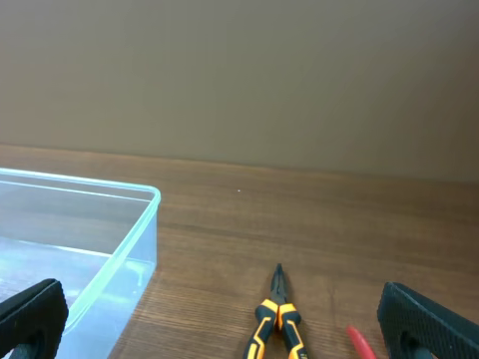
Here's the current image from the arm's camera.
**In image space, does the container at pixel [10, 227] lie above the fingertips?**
Yes.

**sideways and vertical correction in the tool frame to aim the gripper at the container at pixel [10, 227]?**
It's 265mm to the left and 149mm down in the gripper's frame.

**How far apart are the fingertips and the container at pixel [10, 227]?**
I'd put it at 401mm.

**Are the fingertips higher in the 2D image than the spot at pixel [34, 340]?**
Yes.

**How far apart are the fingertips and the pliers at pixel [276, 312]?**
I'd put it at 239mm.

